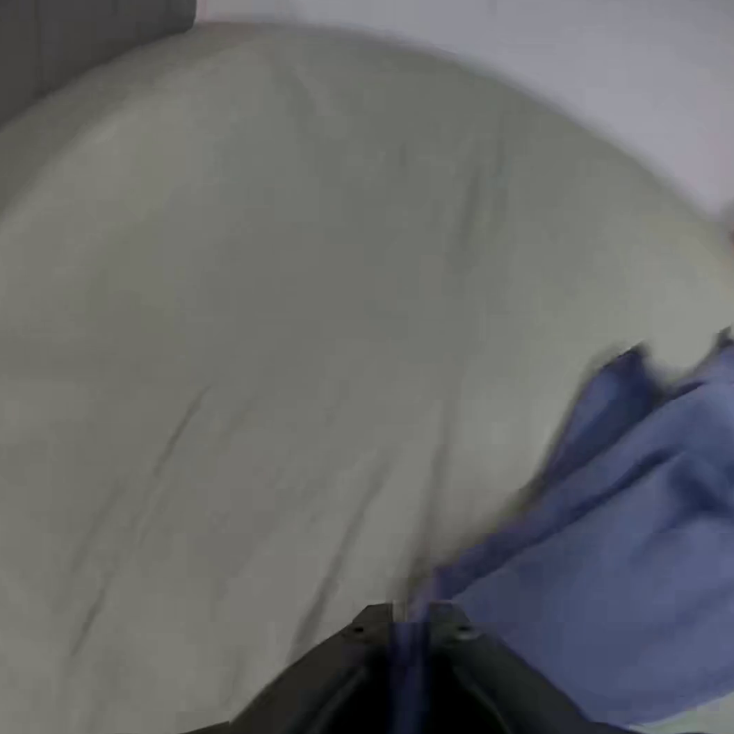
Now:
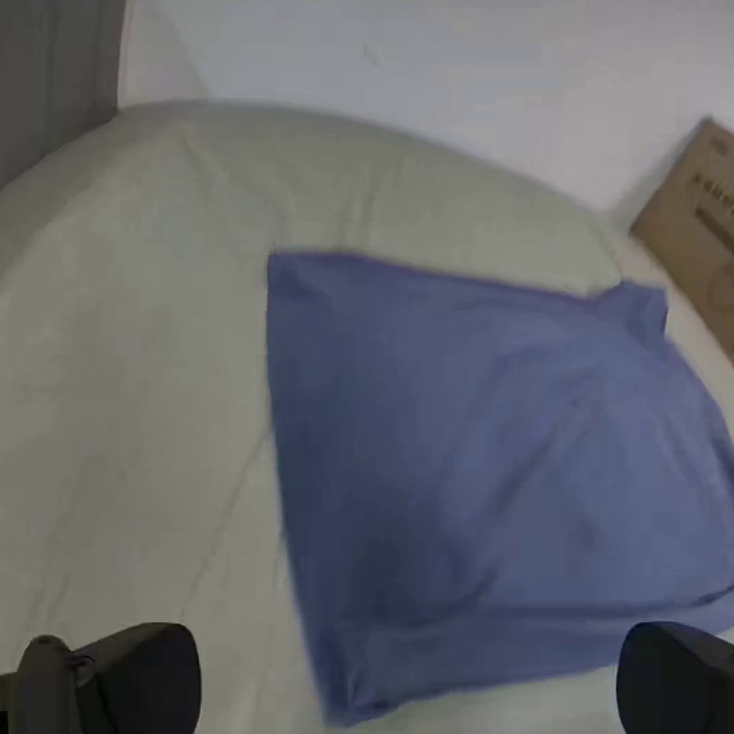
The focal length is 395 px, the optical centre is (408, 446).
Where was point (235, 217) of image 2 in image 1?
[344, 140]
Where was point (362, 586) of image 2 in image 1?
hidden
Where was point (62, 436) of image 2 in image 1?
[70, 443]
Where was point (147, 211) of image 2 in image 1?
[225, 119]
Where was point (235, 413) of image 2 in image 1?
[356, 436]
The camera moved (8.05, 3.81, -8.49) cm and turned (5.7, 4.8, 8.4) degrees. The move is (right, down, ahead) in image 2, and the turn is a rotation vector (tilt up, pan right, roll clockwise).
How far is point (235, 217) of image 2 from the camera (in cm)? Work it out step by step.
Same point in image 1: (344, 140)
Lens distortion: too large to triangulate
Depth by eye ~ 36.5 cm
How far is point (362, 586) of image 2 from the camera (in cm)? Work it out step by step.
Same point in image 1: hidden, so can't triangulate
Depth by eye ~ 21.7 cm
